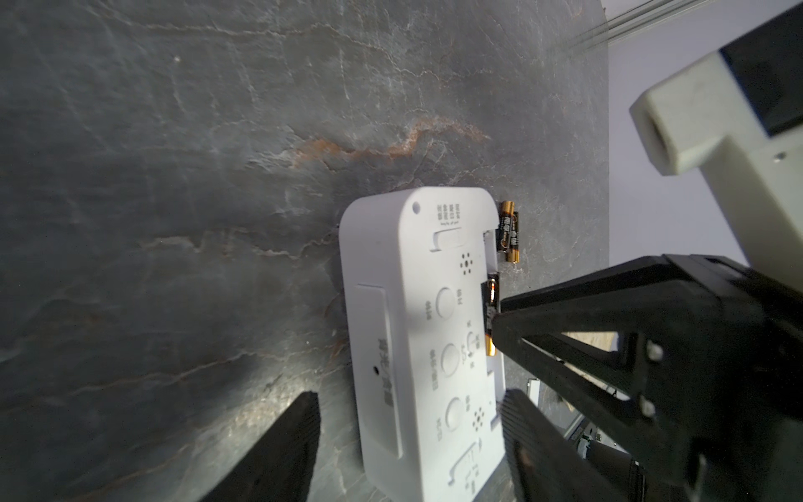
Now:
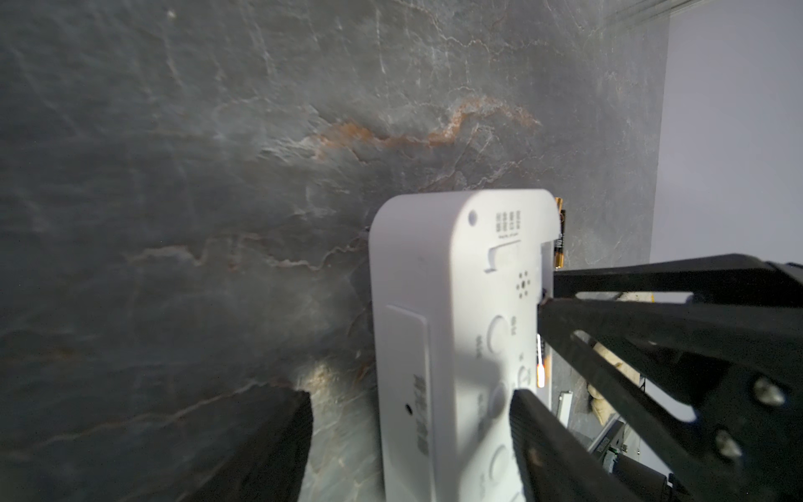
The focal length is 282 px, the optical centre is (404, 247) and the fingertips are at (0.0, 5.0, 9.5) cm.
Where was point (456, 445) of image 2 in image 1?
[413, 391]
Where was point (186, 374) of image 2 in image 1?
[188, 341]
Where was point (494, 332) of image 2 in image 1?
[442, 300]
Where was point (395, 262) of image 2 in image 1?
[359, 248]
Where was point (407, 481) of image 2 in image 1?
[378, 437]
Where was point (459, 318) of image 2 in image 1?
[409, 287]
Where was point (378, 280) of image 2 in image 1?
[347, 267]
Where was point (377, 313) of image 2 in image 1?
[348, 295]
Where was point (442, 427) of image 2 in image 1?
[402, 378]
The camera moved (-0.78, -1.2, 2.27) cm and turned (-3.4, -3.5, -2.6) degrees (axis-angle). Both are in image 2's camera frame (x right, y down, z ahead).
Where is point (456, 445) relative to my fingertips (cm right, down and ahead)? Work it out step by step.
In image 1: (413, 391)
Lens distortion: small
Without the rotation = (413, 391) rotated by (3.4, 3.5, 2.6) degrees = (424, 372)
Parallax in y = 372 - 445 = -73 px
Pixels from centre = 372 - 247 = 125 px
Depth = (focal length * move down - pixels from centre * move ahead) / parallax = (282 * (-1.2) - 125 * 2.27) / (-73) = (-338.4 - 283.75) / (-73) = -622.15 / (-73) = 8.5 cm
Right of the camera ~ 1.6 cm
Down from the camera ~ 5.6 cm
From the fingertips = (right, down, depth) - fingertips = (1.6, 5.6, 8.5) - (0.0, 5.0, 9.5) = (1.6, 0.6, -1.0) cm
If I closed now, would that point be between the fingertips? yes
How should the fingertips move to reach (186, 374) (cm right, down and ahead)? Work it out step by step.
In image 1: (188, 341)
Lens distortion: small
Without the rotation = (188, 341) rotated by (3.4, 3.5, 2.6) degrees = (214, 310)
Parallax in y = 310 - 374 = -64 px
Pixels from centre = 310 - 247 = 63 px
Depth = (focal length * move down - pixels from centre * move ahead) / parallax = (282 * (-1.2) - 63 * 2.27) / (-64) = (-338.4 - 143.01) / (-64) = -481.41 / (-64) = 7.5 cm
Right of the camera ~ -5.8 cm
Down from the camera ~ 3.2 cm
From the fingertips = (right, down, depth) - fingertips = (-5.8, 3.2, 7.5) - (0.0, 5.0, 9.5) = (-5.8, -1.8, -2.0) cm
If I closed now, would that point be between the fingertips? no
